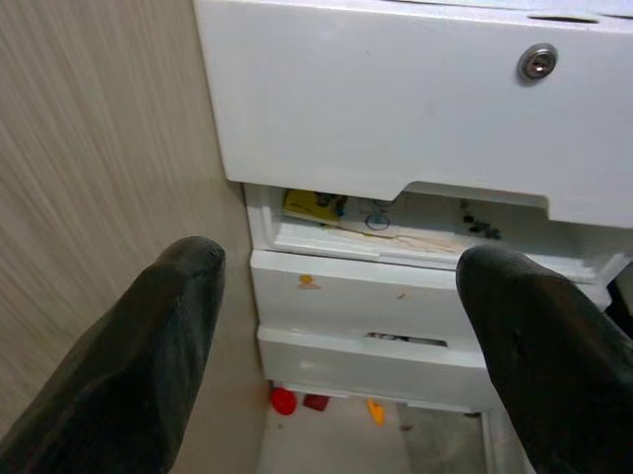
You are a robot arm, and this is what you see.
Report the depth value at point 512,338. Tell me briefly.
74 mm or so.
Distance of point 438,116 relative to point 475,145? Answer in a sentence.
They're about 37 mm apart.
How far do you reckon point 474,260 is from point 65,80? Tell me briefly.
Straight line: 152 mm.
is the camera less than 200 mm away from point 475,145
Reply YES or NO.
NO.
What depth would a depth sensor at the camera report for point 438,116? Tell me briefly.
268 mm, roughly.
